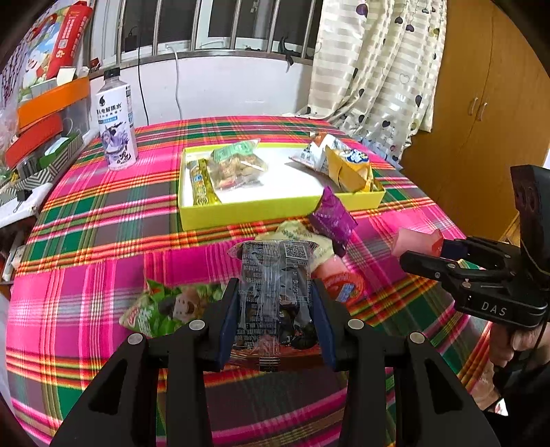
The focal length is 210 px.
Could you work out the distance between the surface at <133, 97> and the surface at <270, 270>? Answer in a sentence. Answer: The vector from the surface at <133, 97> to the surface at <270, 270> has a length of 32.0 inches.
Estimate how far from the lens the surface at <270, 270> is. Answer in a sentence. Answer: From where the picture was taken, the surface at <270, 270> is about 4.5 inches away.
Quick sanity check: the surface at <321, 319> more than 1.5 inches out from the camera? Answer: yes
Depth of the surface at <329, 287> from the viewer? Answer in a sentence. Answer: The surface at <329, 287> appears at a camera distance of 6.3 inches.
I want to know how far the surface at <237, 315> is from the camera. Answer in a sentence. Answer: Along the camera's viewing axis, the surface at <237, 315> is 3.9 inches out.
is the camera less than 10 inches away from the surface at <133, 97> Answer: no
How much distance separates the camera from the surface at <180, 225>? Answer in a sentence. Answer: The image puts the surface at <180, 225> at a depth of 8.8 inches.
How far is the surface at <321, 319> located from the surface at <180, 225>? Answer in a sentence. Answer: Measured in 3D, the distance from the surface at <321, 319> to the surface at <180, 225> is 7.6 inches.
